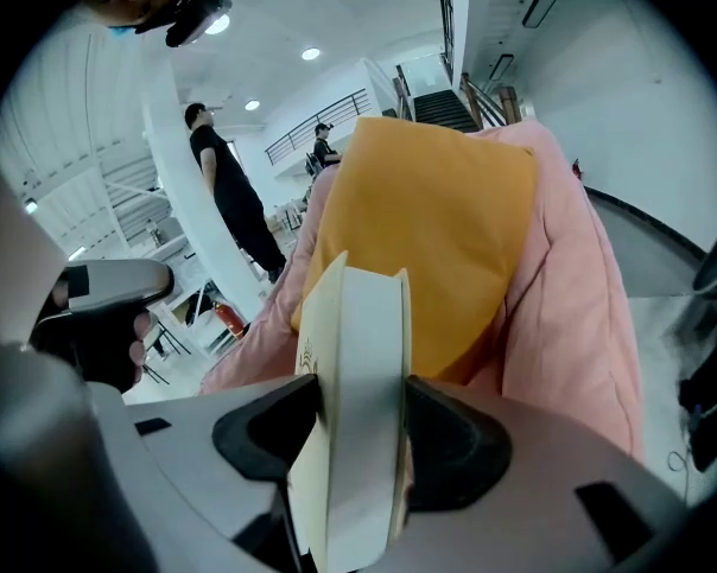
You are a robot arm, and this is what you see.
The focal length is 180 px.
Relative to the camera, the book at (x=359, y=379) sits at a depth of 8.2 centimetres.
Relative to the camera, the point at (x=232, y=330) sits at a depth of 128.0 centimetres.
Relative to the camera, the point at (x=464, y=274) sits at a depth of 23.5 centimetres.
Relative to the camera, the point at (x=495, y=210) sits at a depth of 20.9 centimetres.
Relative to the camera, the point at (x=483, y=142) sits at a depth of 20.9 centimetres.
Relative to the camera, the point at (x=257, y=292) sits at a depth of 139.5 centimetres.
